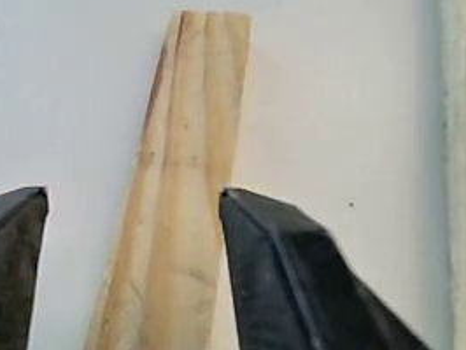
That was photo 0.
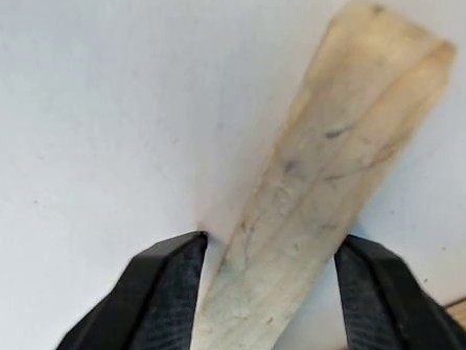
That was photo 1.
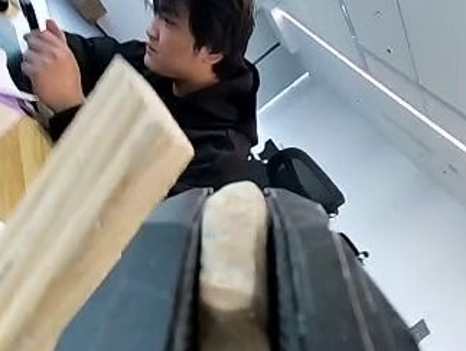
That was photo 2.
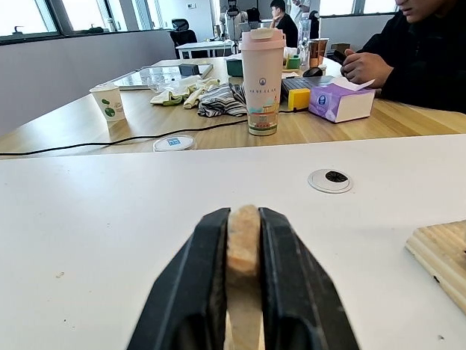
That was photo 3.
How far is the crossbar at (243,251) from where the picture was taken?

0.070 m

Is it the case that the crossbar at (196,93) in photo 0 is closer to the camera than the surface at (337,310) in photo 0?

No

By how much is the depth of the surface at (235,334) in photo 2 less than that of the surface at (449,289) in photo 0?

0.057 m

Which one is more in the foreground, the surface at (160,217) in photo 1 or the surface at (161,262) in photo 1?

The surface at (161,262) in photo 1

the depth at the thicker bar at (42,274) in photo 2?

0.128 m

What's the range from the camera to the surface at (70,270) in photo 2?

0.129 m

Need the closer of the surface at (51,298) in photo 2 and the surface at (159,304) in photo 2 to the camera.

The surface at (159,304) in photo 2

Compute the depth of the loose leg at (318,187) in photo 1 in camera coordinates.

0.074 m

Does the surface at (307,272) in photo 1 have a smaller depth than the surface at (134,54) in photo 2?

Yes

